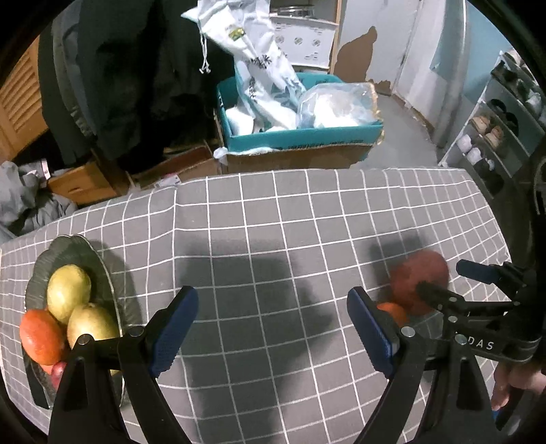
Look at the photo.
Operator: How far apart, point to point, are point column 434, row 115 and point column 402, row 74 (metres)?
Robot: The distance is about 0.436 meters.
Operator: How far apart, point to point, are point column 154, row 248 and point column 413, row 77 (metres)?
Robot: The distance is about 1.928 meters.
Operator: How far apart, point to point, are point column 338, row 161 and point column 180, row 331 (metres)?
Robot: The distance is about 0.481 meters.
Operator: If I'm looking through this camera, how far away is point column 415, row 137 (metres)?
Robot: Its depth is about 1.036 meters.
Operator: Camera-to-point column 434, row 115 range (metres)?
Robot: That's 1.038 meters.
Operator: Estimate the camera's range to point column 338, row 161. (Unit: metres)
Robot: The camera is 0.464 meters from point column 338, row 161.
